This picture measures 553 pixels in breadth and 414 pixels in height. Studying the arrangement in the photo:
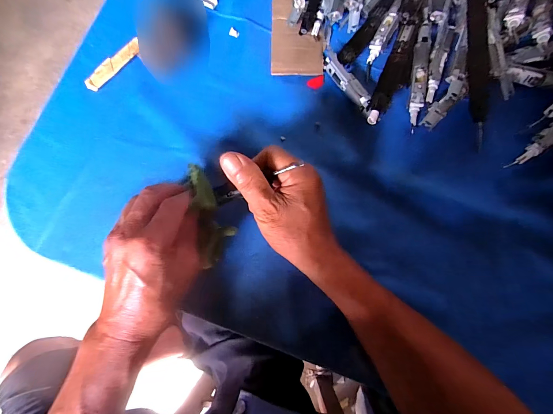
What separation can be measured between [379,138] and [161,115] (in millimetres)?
273

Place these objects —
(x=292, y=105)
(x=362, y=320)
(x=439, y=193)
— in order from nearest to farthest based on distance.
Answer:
(x=362, y=320)
(x=439, y=193)
(x=292, y=105)

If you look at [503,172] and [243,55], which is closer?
[503,172]

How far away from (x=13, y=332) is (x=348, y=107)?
1475mm

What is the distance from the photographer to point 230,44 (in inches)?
14.34

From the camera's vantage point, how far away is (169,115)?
34.8cm

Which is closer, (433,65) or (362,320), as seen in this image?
(362,320)

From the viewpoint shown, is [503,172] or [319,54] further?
[319,54]

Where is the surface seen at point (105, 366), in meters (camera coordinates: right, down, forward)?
(-0.136, 0.127, 0.217)

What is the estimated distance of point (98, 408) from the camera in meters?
0.209

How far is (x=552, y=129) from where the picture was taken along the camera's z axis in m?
0.308

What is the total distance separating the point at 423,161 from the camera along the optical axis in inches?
12.31

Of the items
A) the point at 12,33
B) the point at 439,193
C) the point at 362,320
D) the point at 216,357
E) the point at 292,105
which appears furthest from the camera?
the point at 12,33

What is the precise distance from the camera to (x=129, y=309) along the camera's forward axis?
0.223 m

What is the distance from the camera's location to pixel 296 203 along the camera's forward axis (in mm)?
239

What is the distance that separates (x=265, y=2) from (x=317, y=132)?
0.670 ft

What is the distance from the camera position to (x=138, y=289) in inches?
8.69

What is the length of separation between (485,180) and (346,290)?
0.219 meters

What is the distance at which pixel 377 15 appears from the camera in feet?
1.145

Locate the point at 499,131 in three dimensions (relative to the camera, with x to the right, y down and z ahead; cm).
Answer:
(25.9, -8.8, 31.8)

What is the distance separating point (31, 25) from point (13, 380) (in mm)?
1319

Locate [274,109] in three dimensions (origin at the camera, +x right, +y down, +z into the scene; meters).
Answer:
(-0.003, -0.123, 0.344)
